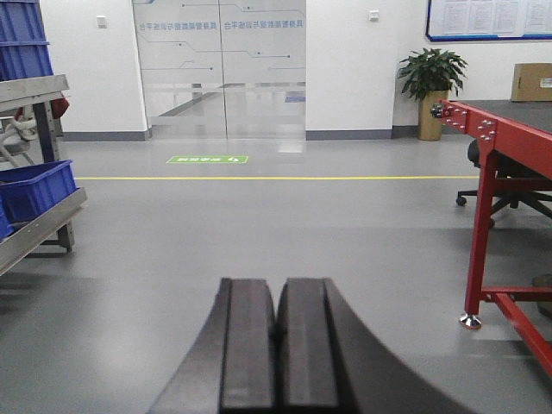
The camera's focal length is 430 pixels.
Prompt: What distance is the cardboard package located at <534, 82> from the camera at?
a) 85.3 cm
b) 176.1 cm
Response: b)

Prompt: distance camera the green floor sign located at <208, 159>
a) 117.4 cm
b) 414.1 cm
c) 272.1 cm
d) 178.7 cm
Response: b)

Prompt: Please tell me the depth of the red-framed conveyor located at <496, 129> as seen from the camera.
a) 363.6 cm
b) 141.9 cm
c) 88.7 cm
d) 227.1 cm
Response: b)

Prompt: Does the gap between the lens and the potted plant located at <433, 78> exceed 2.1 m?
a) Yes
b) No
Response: a)

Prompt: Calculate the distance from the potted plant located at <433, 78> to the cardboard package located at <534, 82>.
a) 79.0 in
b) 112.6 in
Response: b)

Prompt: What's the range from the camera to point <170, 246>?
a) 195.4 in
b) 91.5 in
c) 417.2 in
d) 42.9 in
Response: b)

